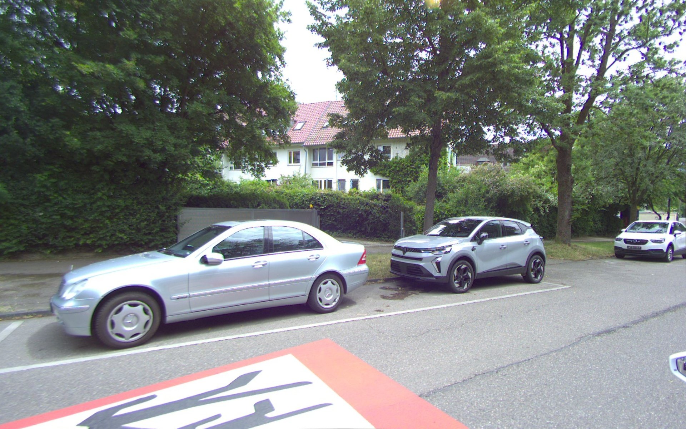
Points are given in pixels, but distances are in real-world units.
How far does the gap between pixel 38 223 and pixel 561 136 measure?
18361 mm

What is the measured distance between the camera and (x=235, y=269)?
4.73 meters

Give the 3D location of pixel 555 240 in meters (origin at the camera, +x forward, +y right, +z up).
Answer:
(15.17, 9.03, -0.95)

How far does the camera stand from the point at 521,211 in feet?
67.0

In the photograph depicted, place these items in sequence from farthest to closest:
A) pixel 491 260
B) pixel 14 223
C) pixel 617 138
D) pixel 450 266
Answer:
pixel 617 138, pixel 14 223, pixel 491 260, pixel 450 266

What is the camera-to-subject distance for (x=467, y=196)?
18.8m

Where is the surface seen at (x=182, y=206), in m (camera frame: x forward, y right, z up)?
(10.88, -5.03, 0.32)

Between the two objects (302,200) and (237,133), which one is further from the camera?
(302,200)

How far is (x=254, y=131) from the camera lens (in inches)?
395

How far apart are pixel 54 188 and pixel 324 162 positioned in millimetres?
23736

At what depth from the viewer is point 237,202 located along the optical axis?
1217 centimetres

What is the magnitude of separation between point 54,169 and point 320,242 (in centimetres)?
765

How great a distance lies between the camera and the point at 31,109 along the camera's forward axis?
816 cm

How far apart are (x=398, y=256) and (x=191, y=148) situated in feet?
21.3

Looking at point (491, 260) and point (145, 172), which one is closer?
point (491, 260)

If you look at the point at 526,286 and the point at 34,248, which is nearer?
the point at 526,286

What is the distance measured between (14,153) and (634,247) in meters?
20.2

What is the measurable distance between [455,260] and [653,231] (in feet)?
38.8

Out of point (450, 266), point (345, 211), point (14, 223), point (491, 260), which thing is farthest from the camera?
point (345, 211)

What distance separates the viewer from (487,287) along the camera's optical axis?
763cm

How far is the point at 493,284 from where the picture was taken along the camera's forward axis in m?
7.92

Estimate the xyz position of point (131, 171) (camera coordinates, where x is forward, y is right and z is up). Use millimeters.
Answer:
(9439, -5750, 1170)

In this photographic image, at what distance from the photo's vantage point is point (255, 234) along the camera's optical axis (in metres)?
5.22
